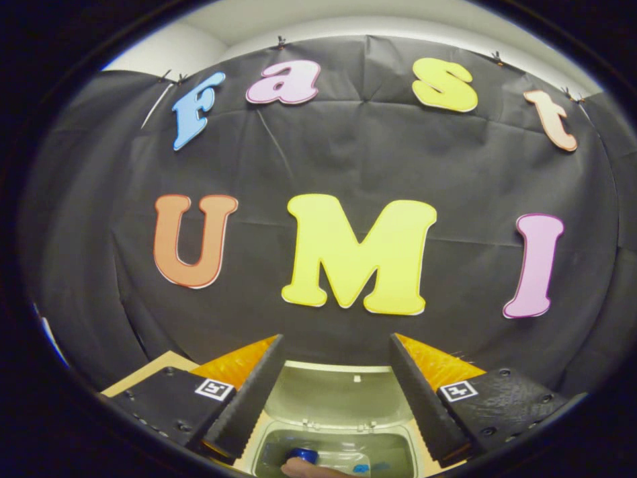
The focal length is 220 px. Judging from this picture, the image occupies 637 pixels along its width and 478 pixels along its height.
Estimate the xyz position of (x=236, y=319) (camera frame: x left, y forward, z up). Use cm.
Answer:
(23.1, 51.7, -24.5)

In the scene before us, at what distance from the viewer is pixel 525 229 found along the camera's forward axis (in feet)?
1.058

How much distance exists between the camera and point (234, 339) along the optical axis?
51.6cm

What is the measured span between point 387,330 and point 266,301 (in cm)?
31.3

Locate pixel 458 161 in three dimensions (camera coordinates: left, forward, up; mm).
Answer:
(-324, 396, 213)

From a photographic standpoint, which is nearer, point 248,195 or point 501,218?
point 501,218

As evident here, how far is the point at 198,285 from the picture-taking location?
0.528 meters

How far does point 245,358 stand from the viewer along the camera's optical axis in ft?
0.347

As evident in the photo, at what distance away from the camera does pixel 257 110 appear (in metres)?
0.509

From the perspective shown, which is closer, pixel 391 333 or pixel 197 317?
pixel 391 333

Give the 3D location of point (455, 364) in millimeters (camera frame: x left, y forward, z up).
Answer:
(-74, 81, -80)

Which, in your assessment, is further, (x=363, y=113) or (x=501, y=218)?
(x=363, y=113)

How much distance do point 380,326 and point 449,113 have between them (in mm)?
647

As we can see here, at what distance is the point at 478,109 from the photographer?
347 millimetres

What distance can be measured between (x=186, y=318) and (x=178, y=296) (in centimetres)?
8.0

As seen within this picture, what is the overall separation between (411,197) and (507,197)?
0.254 meters

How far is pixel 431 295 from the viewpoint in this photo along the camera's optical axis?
0.426m

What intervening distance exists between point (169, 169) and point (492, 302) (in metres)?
1.038

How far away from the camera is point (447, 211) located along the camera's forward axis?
41.3 cm

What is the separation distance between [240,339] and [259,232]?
1.136 ft

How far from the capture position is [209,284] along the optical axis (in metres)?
0.525
